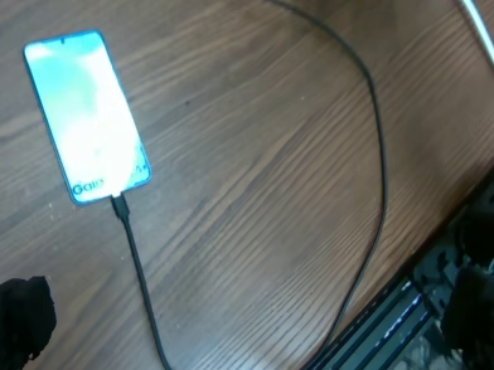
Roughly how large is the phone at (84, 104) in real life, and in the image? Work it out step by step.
Real size ≈ 15.8 cm
Edge pixels: (62, 36), (114, 194)
Apparent size = √((114 − 62)² + (194 − 36)²) = 166 px
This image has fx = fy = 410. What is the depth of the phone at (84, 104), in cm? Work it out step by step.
Distance from the camera = focal length × real size / apparent size = 410 × 15.8 / 166 = 39.0 cm
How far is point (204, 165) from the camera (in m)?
0.421
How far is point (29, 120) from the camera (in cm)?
37.4
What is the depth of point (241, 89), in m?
0.448
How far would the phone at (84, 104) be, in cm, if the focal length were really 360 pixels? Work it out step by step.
Distance from the camera = focal length × real size / apparent size = 360 × 15.8 / 166 = 34.3 cm
